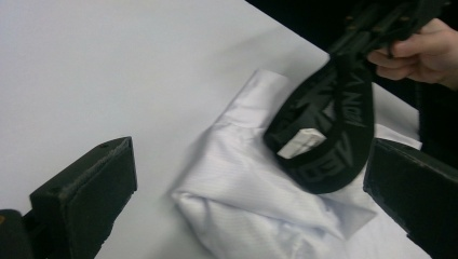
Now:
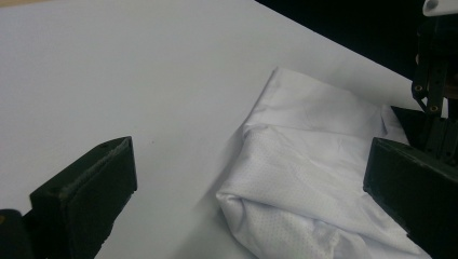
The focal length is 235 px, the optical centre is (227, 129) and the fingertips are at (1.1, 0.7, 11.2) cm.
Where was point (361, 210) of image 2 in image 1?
[321, 210]
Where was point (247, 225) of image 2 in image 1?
[208, 225]
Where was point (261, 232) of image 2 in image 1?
[223, 233]
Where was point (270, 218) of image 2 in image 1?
[230, 218]
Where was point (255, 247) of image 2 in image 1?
[218, 249]
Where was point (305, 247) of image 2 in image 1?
[265, 250]
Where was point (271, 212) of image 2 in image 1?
[231, 211]
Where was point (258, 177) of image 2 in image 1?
[219, 176]
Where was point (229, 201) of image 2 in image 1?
[186, 200]
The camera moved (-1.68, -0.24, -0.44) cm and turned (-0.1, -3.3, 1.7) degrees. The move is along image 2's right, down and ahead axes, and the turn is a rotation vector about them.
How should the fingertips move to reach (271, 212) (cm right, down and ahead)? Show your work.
Match in image 1: (231, 211)
Lens distortion: small
Without the rotation = (231, 211) rotated by (0.1, 3.3, -1.7) degrees = (247, 210)
Parallax in x = 247 - 271 = -24 px
Pixels from centre = 247 - 227 = 20 px
Depth = (focal length · move right - pixels from centre · move ahead) / parallax = (235 · (-1.68) - 20 · (-0.44)) / (-24) = (-394.8 - (-8.8)) / (-24) = -386 / (-24) = 16.1 cm
Right of the camera = (x - centre x) · depth / focal length = (271 - 227) · 16.1 / 235 = 3.0 cm
Down from the camera = (y - centre y) · depth / focal length = (212 - 129) · 16.1 / 235 = 5.7 cm
Offset = (right, down, depth) - fingertips = (3.0, 5.7, 16.1) - (1.1, 0.7, 11.2) = (1.9, 5.0, 4.9) cm
Is that point where the fingertips would close? no
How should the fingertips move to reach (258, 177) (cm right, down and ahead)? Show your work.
Match in image 1: (219, 176)
Lens distortion: small
Without the rotation = (219, 176) rotated by (0.1, 3.3, -1.7) degrees = (234, 176)
Parallax in x = 234 - 258 = -24 px
Pixels from centre = 234 - 227 = 7 px
Depth = (focal length · move right - pixels from centre · move ahead) / parallax = (235 · (-1.68) - 7 · (-0.44)) / (-24) = (-394.8 - (-3.08)) / (-24) = -391.72 / (-24) = 16.3 cm
Right of the camera = (x - centre x) · depth / focal length = (258 - 227) · 16.3 / 235 = 2.2 cm
Down from the camera = (y - centre y) · depth / focal length = (177 - 129) · 16.3 / 235 = 3.3 cm
Offset = (right, down, depth) - fingertips = (2.2, 3.3, 16.3) - (1.1, 0.7, 11.2) = (1.1, 2.6, 5.1) cm
Is that point where the fingertips would close? no
